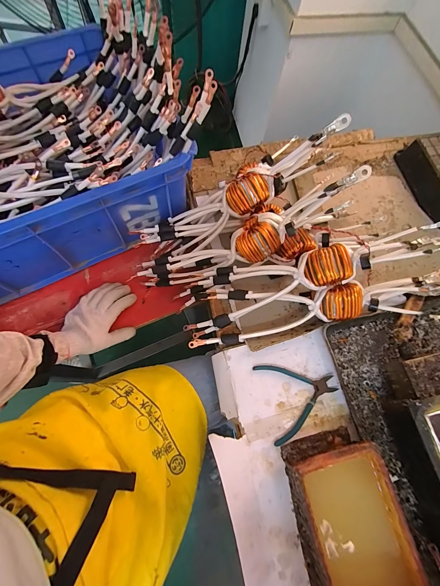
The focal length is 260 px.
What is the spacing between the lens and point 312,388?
1.552ft

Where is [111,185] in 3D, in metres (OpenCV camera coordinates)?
(-0.176, -0.174, 0.428)

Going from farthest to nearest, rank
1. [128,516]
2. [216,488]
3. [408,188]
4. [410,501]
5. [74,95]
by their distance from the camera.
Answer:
[216,488], [408,188], [74,95], [410,501], [128,516]

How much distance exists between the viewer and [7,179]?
461mm

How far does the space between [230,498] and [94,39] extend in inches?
35.60

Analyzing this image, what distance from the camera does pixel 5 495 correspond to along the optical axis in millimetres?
325

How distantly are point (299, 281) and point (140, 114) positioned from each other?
455 millimetres

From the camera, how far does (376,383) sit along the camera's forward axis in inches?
18.89

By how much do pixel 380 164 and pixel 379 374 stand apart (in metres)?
0.547

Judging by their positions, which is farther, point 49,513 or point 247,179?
point 247,179

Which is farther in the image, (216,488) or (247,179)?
(216,488)

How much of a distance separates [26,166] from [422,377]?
0.745m

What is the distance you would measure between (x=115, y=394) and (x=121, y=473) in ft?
0.404

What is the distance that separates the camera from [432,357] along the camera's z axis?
0.432m

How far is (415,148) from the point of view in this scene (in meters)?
0.657

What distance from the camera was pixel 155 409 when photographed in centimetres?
45.8

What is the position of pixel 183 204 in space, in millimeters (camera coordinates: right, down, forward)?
(-83, -199, 593)

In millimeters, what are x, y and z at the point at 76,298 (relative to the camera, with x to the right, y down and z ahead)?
(-312, 12, 573)

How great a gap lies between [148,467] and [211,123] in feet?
5.931

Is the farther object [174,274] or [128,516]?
[174,274]

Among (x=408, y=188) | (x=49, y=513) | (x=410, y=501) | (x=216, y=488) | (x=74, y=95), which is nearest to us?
(x=49, y=513)

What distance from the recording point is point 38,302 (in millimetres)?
562

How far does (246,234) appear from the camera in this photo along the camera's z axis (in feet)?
1.513
